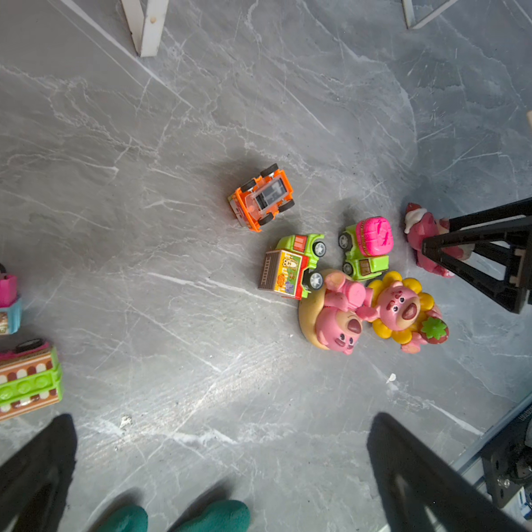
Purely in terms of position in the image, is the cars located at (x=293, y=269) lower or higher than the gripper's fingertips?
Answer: Higher
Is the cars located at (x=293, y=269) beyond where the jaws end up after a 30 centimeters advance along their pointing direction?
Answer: No
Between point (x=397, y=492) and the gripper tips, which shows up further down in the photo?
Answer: Point (x=397, y=492)
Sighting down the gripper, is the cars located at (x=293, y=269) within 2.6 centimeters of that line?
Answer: No
